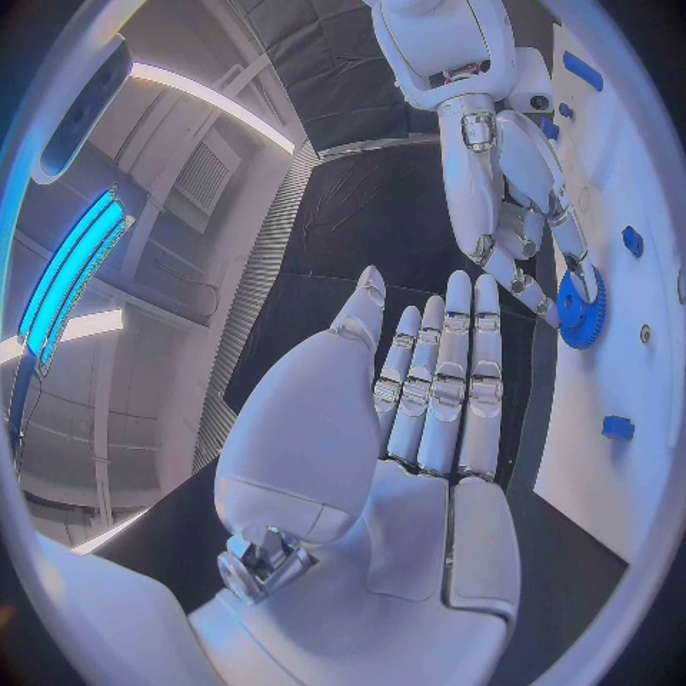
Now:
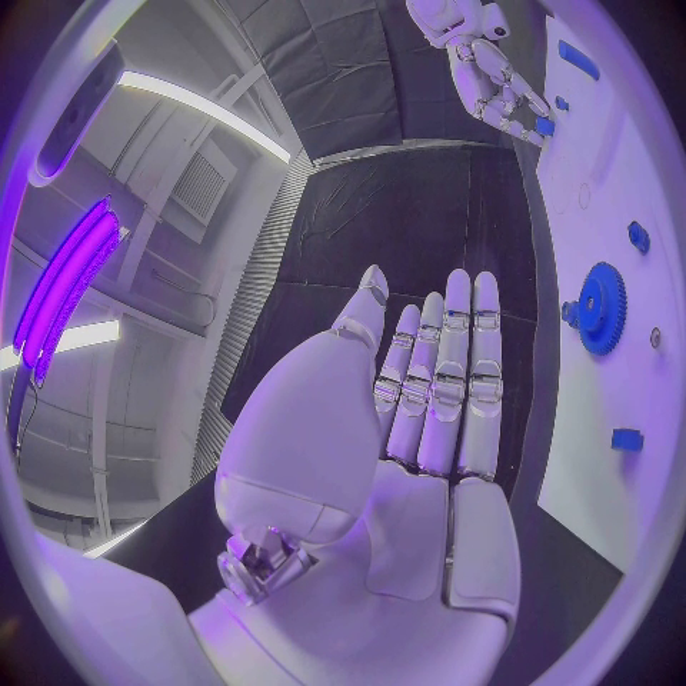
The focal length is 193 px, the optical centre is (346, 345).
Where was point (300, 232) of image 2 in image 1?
[304, 223]
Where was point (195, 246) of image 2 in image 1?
[198, 236]
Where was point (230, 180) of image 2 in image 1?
[234, 170]
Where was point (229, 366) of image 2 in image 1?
[232, 356]
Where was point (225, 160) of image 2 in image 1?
[228, 150]
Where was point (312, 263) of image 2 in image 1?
[316, 255]
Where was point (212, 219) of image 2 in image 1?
[215, 209]
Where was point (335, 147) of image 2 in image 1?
[340, 139]
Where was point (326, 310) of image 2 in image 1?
[329, 302]
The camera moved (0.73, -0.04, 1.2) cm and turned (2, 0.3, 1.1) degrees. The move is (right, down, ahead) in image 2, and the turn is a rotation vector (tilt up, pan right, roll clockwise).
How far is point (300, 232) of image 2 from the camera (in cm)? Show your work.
Match in image 1: (304, 223)
Lens distortion: too large to triangulate
Estimated depth ≈ 113.9 cm
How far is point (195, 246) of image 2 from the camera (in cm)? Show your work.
Match in image 1: (198, 236)
Lens distortion: too large to triangulate
Estimated depth ≈ 148.2 cm
